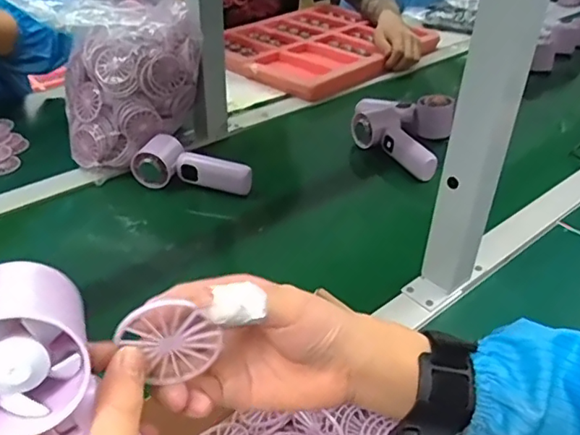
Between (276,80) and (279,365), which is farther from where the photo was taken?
(276,80)

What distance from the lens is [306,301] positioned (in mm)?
298

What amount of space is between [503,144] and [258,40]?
77.9 cm

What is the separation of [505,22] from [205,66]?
464 mm

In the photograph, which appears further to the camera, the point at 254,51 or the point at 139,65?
the point at 254,51

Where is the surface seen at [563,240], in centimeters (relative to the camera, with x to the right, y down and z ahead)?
(33.2, 2.9, 67.8)

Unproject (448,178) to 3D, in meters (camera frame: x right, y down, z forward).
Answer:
(0.147, -0.037, 0.517)

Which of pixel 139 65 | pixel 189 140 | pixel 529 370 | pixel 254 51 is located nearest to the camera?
pixel 529 370

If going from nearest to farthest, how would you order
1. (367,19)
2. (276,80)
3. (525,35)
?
1. (525,35)
2. (276,80)
3. (367,19)

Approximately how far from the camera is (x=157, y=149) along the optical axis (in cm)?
73.7

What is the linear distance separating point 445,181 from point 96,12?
1.592 feet

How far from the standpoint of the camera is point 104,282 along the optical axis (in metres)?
0.97

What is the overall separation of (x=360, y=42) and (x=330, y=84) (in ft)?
0.84

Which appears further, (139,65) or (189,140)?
(189,140)

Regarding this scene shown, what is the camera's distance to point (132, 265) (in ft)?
3.20

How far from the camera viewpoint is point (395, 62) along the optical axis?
1063mm

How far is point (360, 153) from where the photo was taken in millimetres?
856

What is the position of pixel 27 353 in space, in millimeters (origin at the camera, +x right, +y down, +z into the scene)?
(-103, 53, 218)

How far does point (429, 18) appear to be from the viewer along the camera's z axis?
1.32 m

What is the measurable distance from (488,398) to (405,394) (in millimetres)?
44

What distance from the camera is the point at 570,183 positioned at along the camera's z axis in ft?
2.54

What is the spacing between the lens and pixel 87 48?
0.73 m

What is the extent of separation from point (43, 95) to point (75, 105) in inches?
12.62
